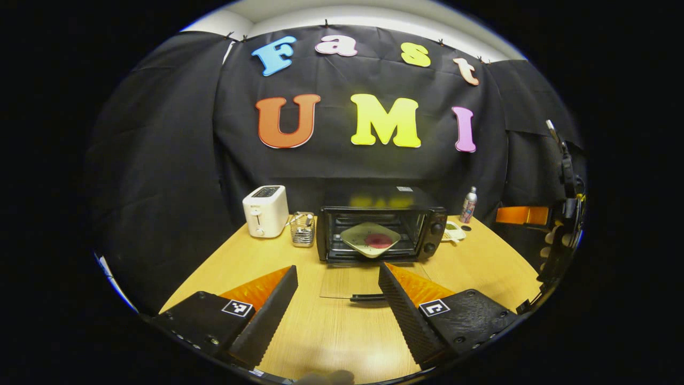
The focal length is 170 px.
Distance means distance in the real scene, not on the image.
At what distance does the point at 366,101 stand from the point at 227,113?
651mm

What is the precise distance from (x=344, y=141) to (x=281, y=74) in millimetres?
518

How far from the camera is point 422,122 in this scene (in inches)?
26.82

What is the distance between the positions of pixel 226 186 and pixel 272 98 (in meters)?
0.537

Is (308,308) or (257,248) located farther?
(257,248)

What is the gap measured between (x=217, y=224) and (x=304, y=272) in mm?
594

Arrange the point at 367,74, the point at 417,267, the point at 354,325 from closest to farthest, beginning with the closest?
the point at 354,325 → the point at 417,267 → the point at 367,74

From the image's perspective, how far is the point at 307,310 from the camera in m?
0.279

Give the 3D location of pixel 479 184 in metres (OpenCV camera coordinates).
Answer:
(0.814, -0.084, 0.762)

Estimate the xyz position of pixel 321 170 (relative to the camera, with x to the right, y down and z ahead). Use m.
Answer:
(-0.086, -0.132, 0.740)

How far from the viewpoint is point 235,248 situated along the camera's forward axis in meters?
0.458

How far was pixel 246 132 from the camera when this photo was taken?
646 millimetres

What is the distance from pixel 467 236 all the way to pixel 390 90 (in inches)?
31.19

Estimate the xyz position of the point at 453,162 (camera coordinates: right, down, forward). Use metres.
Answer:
(0.583, -0.206, 0.731)

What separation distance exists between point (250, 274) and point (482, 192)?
1.204 meters

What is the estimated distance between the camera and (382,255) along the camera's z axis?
1.378ft

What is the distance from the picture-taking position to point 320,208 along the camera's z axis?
38.4 centimetres

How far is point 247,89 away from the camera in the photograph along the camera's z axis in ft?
1.880

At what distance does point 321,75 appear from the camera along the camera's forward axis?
59.4 cm

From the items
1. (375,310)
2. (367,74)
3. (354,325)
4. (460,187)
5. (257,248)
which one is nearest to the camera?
(354,325)

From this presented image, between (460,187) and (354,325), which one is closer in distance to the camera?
(354,325)

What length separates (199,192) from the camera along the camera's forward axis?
56.9 centimetres

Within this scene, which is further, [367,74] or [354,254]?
[367,74]
